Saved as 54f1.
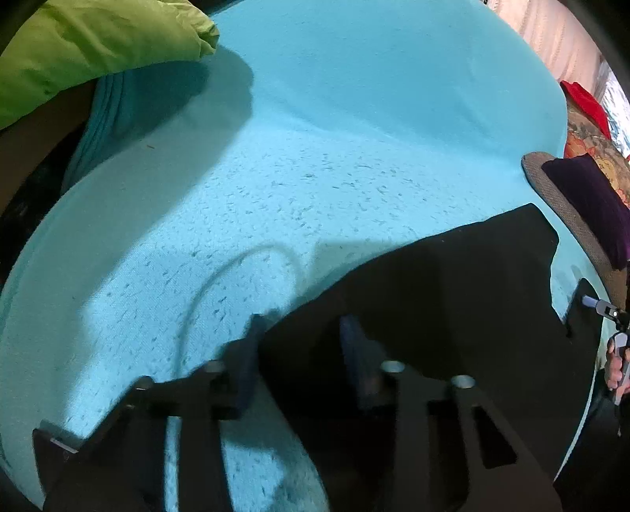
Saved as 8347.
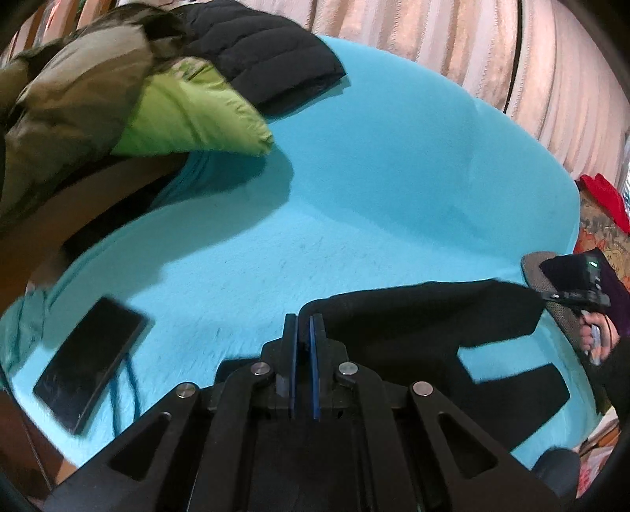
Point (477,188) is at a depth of 52.4 cm.
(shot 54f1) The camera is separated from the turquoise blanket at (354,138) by 34.3 cm.
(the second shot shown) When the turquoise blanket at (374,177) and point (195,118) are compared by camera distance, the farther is the turquoise blanket at (374,177).
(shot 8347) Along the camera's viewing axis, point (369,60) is 42.9 cm out.
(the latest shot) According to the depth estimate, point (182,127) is 29.2 cm from the camera.
